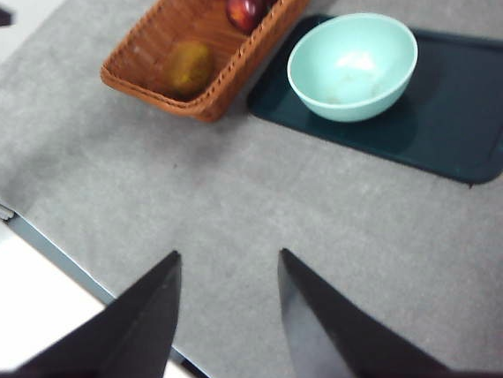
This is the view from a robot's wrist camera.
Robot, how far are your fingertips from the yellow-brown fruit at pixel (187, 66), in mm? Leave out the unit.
394
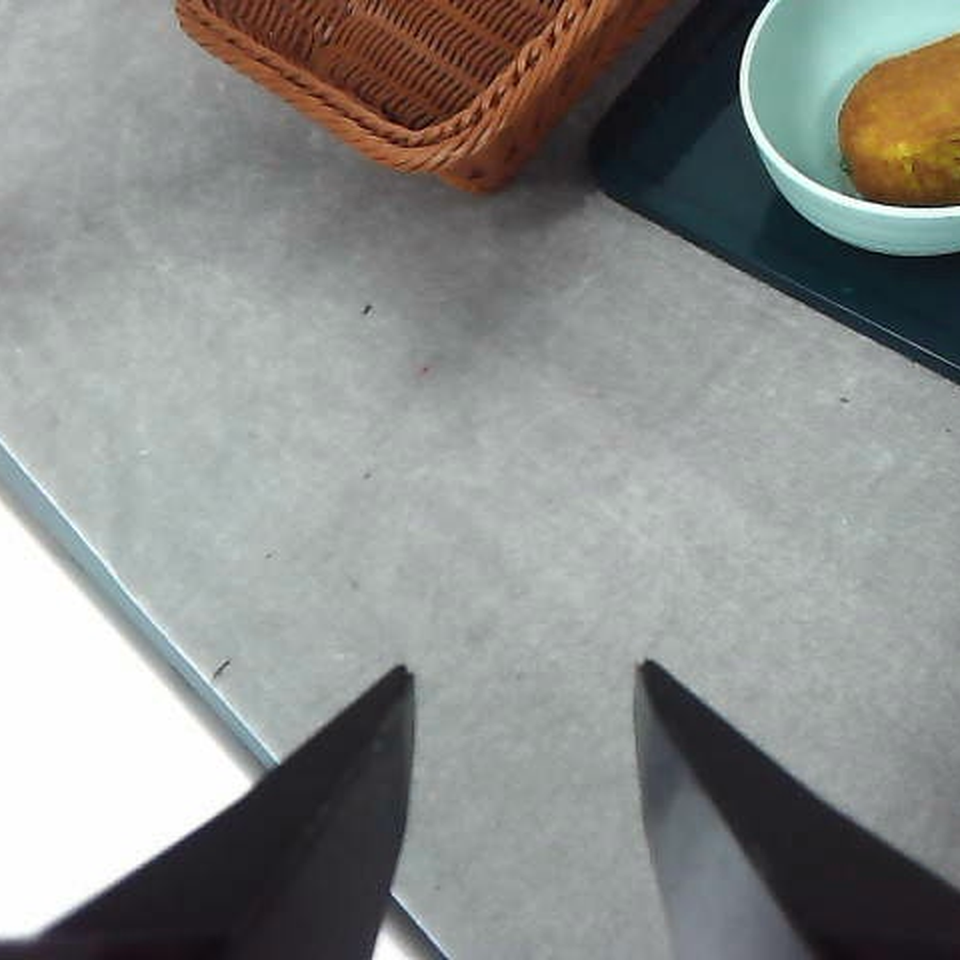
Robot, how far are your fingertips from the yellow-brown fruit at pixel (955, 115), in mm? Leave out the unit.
256
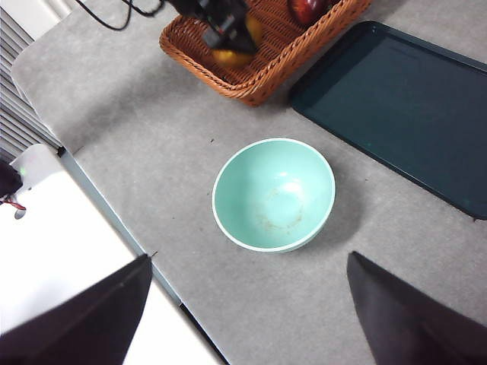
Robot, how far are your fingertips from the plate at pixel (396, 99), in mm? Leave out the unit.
342
